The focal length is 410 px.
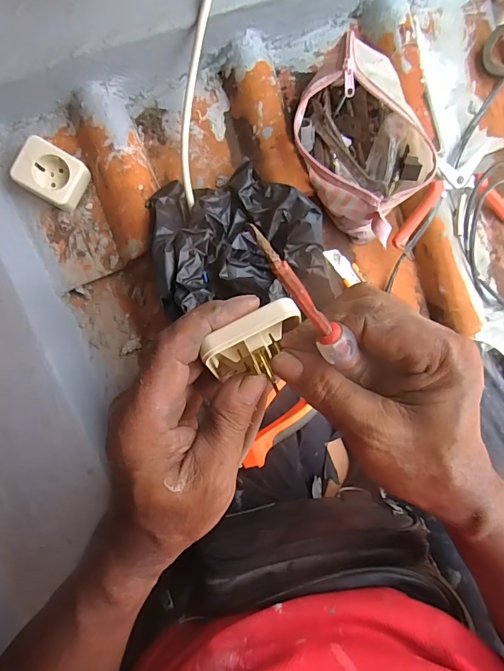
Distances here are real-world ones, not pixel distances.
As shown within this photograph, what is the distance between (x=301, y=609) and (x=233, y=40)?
1.885 feet

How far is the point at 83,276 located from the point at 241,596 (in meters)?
0.400

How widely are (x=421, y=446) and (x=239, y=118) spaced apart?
460mm

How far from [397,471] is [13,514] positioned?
436 millimetres

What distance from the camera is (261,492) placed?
392 millimetres

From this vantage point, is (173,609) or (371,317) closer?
(371,317)

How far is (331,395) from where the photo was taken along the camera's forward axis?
8.07 inches

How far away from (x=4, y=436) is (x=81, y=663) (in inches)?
10.97

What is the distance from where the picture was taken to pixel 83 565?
0.249 meters

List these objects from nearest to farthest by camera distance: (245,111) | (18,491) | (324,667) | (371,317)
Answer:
(371,317) < (324,667) < (18,491) < (245,111)

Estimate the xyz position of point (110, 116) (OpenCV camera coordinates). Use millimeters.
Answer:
(-158, -245, 479)

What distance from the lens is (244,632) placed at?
0.261m

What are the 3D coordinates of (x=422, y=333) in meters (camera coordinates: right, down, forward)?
(0.082, -0.001, 0.192)

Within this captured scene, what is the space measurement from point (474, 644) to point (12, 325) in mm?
496

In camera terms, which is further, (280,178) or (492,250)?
(492,250)

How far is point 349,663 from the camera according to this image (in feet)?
0.736

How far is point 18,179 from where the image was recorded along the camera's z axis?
0.476 meters

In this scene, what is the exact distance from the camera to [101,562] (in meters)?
0.237

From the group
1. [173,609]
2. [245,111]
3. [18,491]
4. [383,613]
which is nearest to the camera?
[383,613]

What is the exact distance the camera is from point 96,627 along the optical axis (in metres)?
0.233

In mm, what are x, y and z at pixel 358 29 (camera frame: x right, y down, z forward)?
(135, -384, 525)

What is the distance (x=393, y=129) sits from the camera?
47.1 cm

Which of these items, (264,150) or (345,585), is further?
(264,150)
